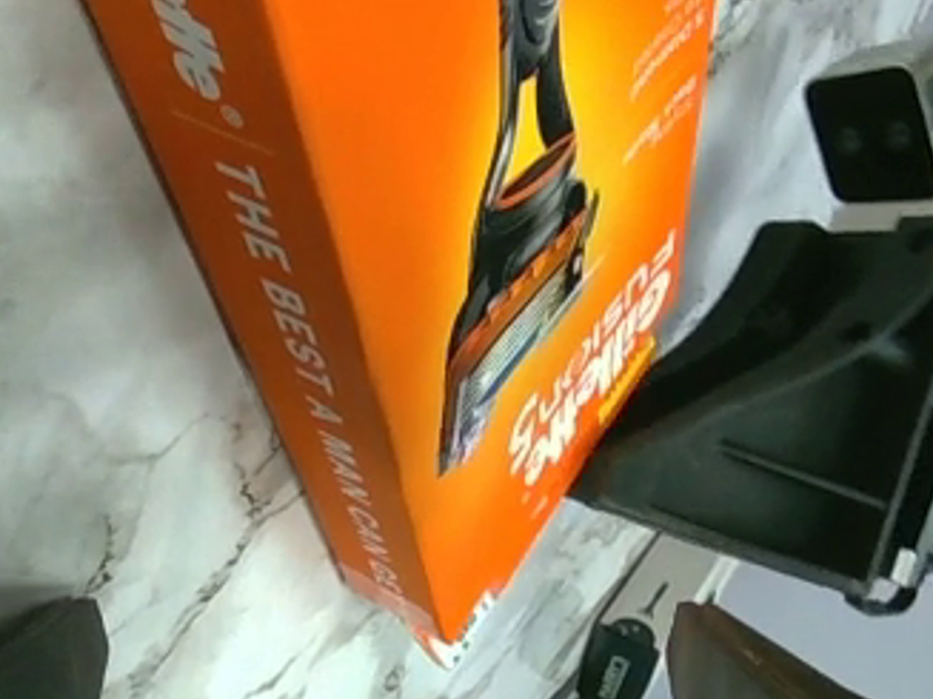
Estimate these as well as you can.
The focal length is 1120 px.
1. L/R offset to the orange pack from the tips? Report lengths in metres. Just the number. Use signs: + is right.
0.004
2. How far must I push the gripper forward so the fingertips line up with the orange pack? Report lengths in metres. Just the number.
0.024
